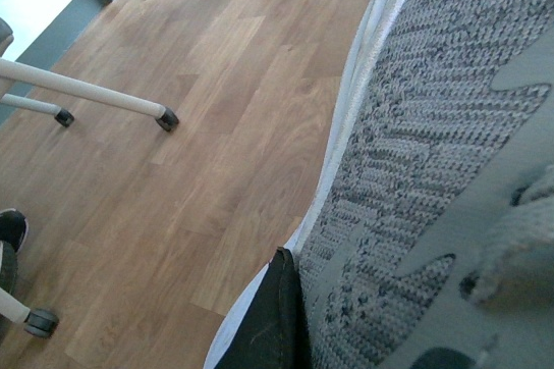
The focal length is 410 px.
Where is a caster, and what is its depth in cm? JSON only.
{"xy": [42, 321], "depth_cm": 76.8}
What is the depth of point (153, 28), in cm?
136.3
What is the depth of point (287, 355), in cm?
6.4
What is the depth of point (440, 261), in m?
0.078
